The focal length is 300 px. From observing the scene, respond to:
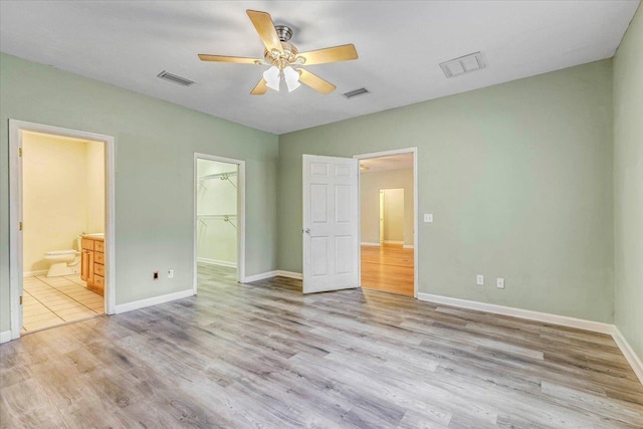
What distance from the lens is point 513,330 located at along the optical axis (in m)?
3.08

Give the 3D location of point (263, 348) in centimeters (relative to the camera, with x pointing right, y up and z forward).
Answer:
(-53, -122, 270)

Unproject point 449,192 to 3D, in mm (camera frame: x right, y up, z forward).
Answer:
(1716, 296, 3965)

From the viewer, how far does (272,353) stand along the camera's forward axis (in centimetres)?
260

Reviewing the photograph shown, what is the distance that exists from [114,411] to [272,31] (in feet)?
8.92

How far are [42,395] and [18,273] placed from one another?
1.60 m

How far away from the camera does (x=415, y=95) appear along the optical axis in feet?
13.0

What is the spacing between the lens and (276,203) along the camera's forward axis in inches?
231

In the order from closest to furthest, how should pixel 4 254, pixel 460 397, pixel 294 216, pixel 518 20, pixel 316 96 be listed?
1. pixel 460 397
2. pixel 518 20
3. pixel 4 254
4. pixel 316 96
5. pixel 294 216

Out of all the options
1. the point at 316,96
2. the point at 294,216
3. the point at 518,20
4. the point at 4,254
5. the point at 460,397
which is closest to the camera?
the point at 460,397

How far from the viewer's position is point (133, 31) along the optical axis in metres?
2.53

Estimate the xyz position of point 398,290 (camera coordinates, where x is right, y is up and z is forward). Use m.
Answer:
(1.20, -1.19, 4.61)

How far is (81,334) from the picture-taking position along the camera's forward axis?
9.90ft

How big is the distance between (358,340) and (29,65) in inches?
168

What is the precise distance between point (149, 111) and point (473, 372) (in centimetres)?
461

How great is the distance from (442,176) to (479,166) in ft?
1.52

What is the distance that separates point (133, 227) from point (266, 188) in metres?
2.42

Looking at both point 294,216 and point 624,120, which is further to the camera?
point 294,216

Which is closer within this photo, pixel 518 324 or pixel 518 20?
pixel 518 20

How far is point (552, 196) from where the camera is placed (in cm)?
328

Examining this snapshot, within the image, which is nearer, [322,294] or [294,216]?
[322,294]

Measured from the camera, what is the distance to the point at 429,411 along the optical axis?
184cm

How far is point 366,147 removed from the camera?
4738 mm
